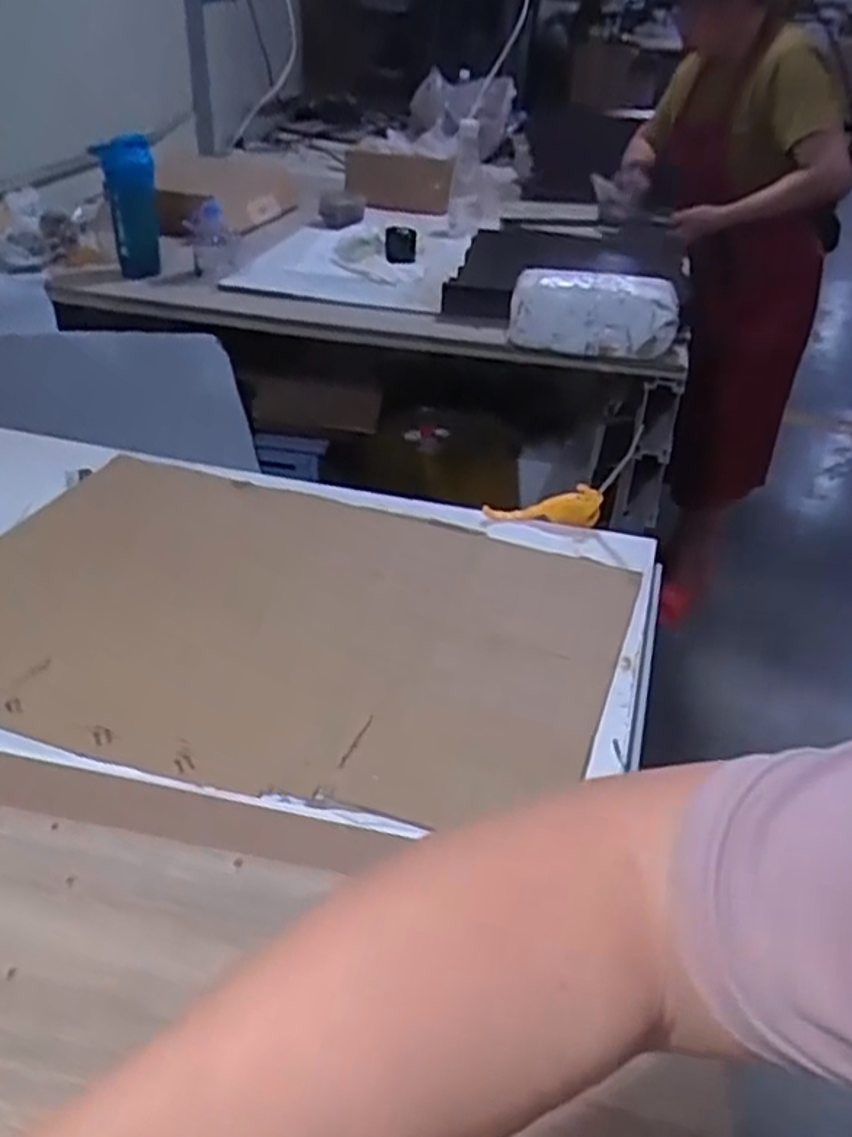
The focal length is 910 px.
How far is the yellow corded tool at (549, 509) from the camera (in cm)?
102.3
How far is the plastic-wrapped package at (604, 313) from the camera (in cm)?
143.5
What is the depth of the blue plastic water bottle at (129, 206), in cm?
161.7
